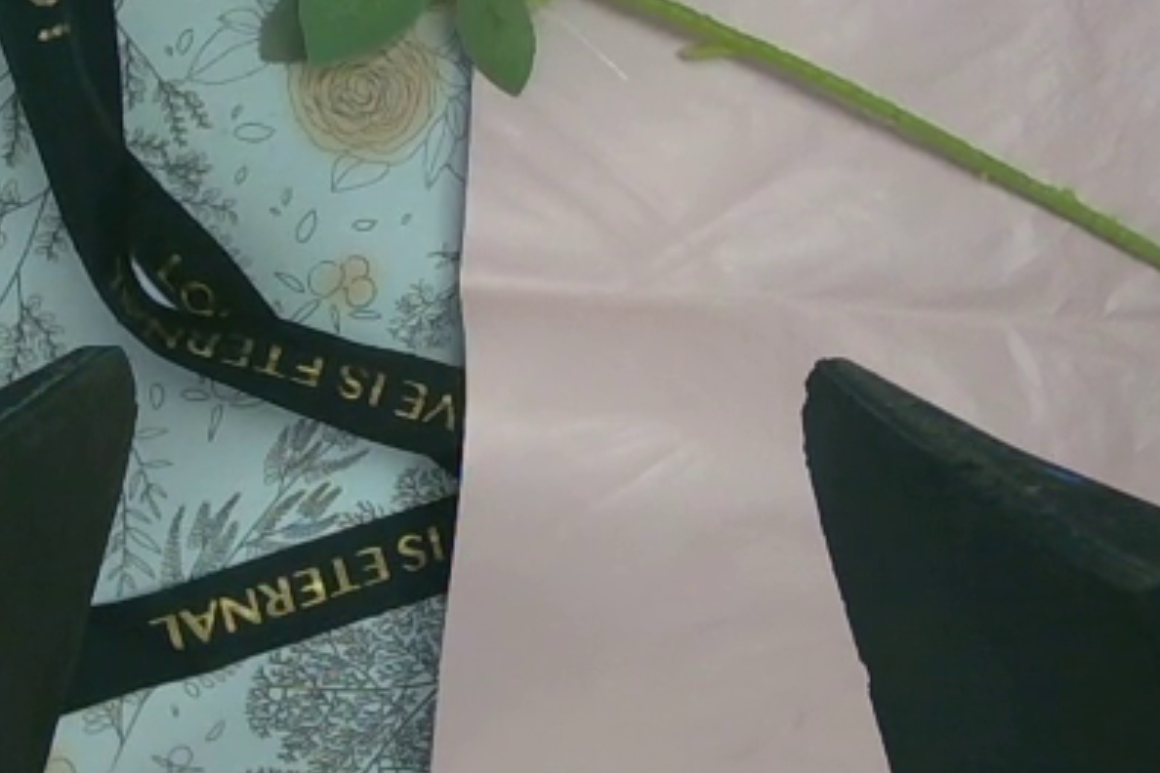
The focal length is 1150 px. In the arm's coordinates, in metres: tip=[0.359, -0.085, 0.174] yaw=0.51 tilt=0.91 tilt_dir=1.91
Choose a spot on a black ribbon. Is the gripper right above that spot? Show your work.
Black ribbon: at (162, 273)
Going straight down, the gripper lands at: (347, 320)
Offset right in the picture ≈ -0.047 m
Offset up in the picture ≈ 0.012 m
Picture right, in the arm's axes = (cos(yaw), sin(yaw)) = (cos(0.51), sin(0.51)) = (0.873, 0.488)
Picture up, in the arm's axes = (-sin(yaw), cos(yaw)) = (-0.488, 0.873)
Move = offset right · picture right + offset up · picture up = -0.047 · (0.873, 0.488) + 0.012 · (-0.488, 0.873) = (-0.047, -0.012) m
New position = tip + move = (0.359, -0.085) + (-0.047, -0.012) = (0.312, -0.097) m
Distance to move = √((-0.047)² + (-0.012)²) = 0.049 m
Lined up (within 0.02 m)? 0.049 ≥ 0.02, so no
